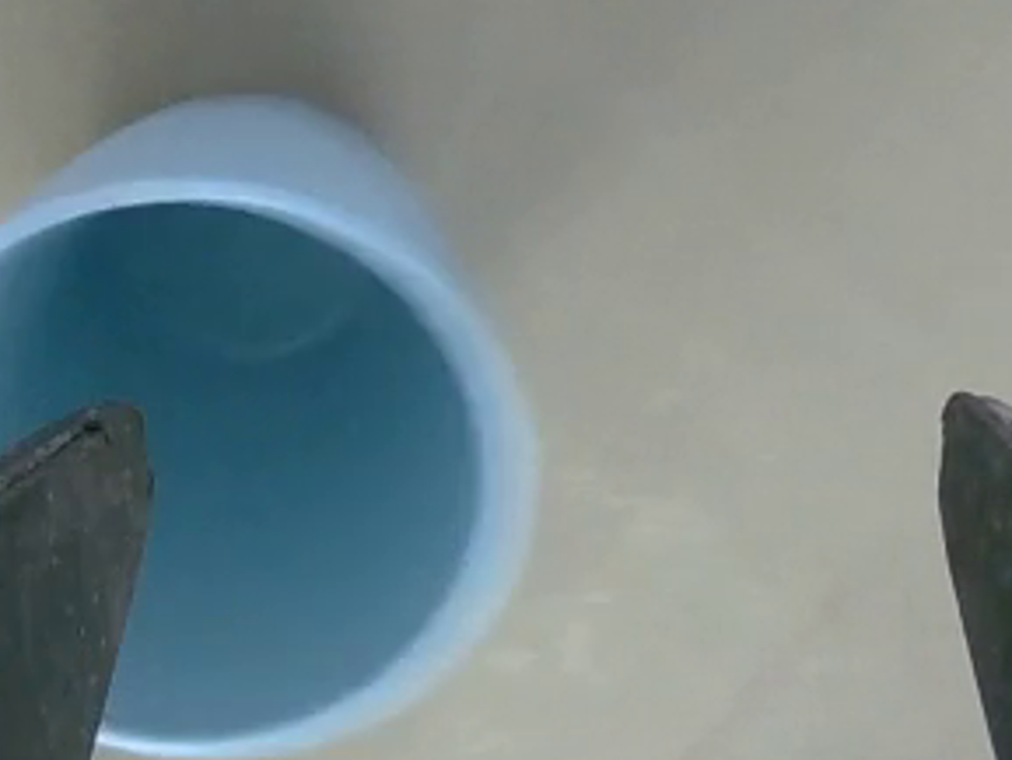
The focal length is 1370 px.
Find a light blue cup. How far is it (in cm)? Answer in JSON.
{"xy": [215, 429], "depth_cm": 24.9}
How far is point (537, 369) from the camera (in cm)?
28.4
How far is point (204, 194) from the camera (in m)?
0.157
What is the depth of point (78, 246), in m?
0.252
